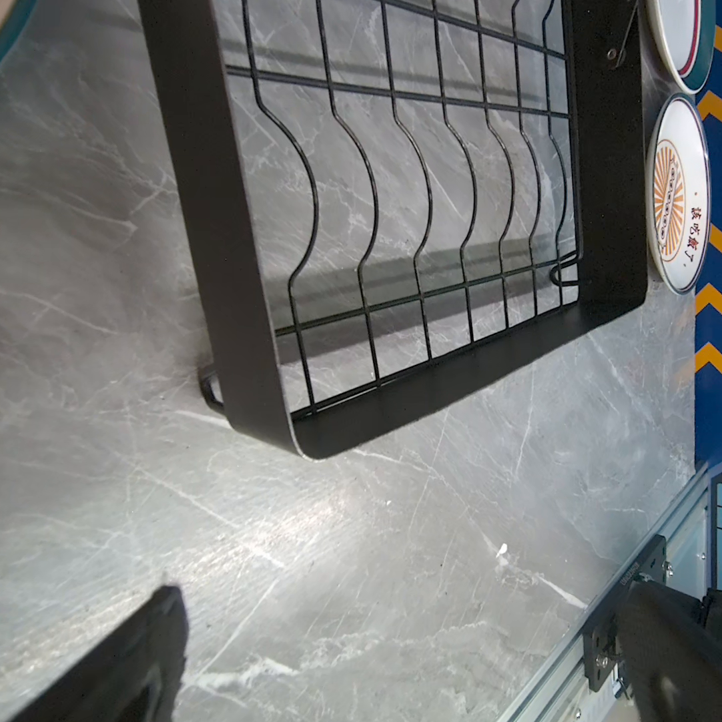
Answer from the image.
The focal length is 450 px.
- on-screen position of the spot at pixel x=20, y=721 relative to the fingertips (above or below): below
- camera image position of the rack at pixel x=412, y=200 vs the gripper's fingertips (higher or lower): higher
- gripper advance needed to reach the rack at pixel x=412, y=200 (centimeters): 19.3
